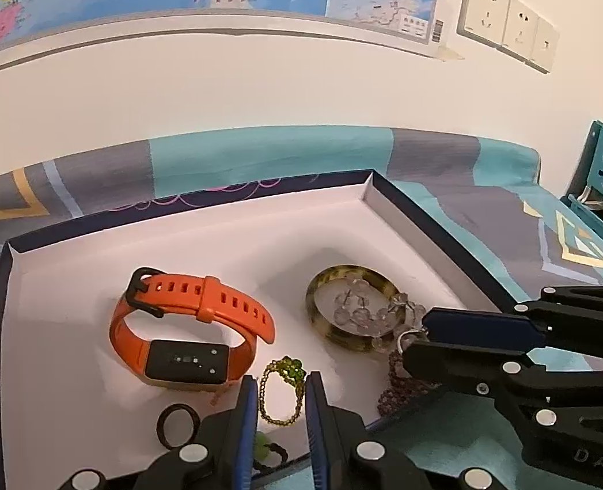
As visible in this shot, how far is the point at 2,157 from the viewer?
215mm

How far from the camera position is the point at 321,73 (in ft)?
1.045

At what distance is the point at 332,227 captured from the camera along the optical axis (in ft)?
0.915

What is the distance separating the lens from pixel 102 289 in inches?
7.64

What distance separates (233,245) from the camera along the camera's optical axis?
244 mm

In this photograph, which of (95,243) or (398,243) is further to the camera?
(398,243)

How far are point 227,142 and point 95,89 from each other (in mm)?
127

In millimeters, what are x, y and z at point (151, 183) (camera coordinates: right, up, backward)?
(-127, 56, -283)

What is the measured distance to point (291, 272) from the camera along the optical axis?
9.14 inches

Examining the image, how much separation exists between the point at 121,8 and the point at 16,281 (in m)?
0.217

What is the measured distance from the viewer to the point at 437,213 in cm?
32.5

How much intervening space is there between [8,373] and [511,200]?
51.7cm

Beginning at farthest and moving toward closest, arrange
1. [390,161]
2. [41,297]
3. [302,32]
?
[390,161]
[302,32]
[41,297]

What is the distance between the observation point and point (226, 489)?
6.3 cm

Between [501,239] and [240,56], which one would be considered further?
[501,239]

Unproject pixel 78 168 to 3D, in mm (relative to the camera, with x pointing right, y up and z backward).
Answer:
(-182, 69, -247)

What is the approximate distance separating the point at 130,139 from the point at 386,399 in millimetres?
278

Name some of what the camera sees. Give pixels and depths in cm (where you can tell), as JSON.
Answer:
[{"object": "shallow white tray", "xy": [58, 268], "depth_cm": 20.1}, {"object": "thin green beaded chain", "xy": [280, 383]}, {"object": "glossy orange rubber watch band", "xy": [190, 326]}]
